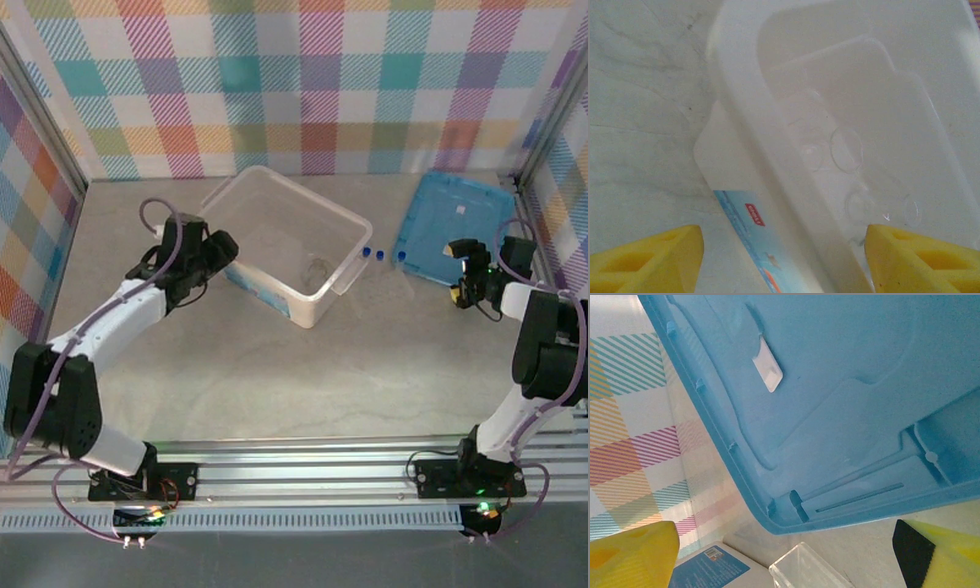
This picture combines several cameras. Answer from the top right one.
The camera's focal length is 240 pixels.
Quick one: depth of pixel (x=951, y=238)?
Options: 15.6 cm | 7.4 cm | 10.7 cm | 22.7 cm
22.7 cm
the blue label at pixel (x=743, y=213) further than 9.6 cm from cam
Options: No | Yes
Yes
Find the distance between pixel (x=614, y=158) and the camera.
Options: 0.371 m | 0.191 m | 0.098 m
0.191 m
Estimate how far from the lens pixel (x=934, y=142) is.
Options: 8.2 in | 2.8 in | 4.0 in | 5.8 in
8.2 in
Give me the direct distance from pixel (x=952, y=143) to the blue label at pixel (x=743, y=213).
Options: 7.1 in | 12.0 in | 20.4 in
7.1 in
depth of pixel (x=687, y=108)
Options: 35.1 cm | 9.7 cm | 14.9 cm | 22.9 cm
22.9 cm
